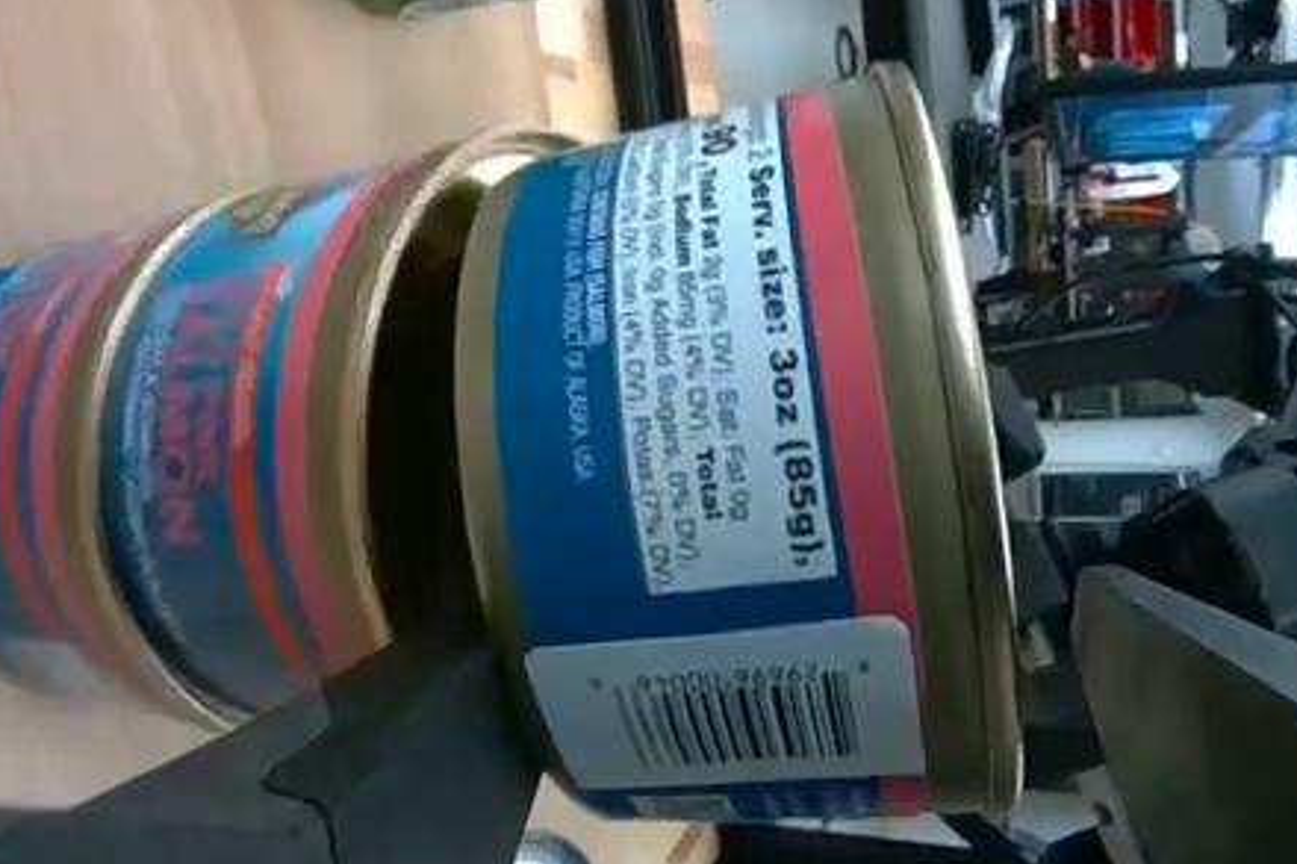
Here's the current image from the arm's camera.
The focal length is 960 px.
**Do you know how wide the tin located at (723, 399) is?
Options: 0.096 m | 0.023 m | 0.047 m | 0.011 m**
0.047 m

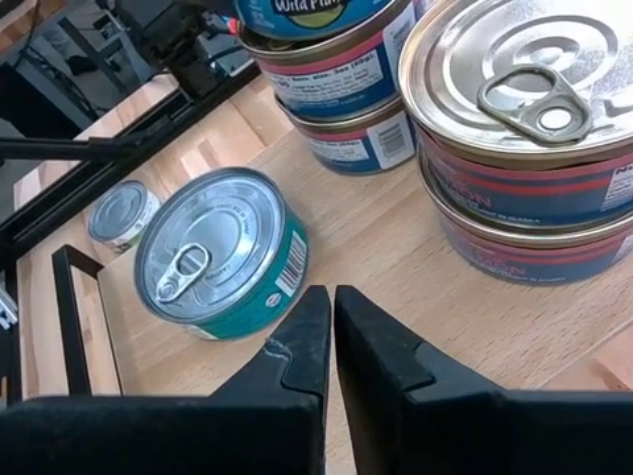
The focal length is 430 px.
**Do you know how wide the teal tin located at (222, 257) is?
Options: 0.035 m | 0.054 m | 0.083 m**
0.083 m

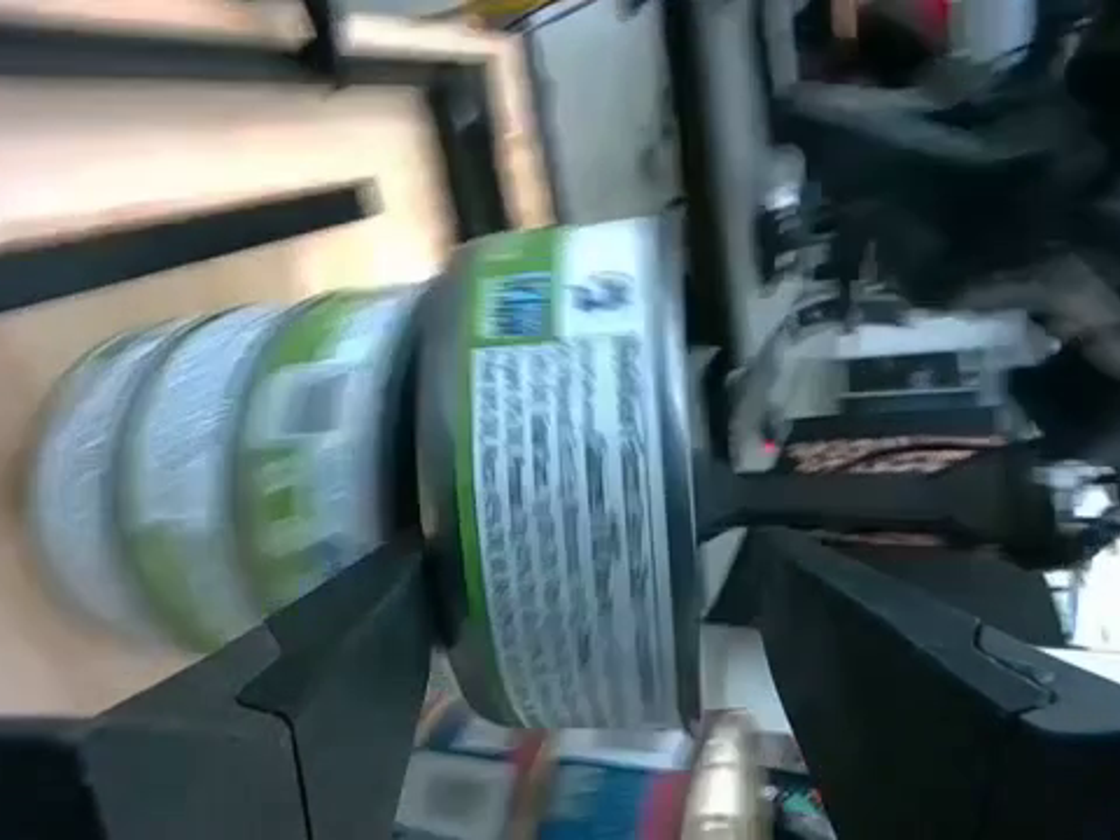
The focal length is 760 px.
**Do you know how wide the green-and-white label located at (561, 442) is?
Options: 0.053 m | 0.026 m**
0.026 m

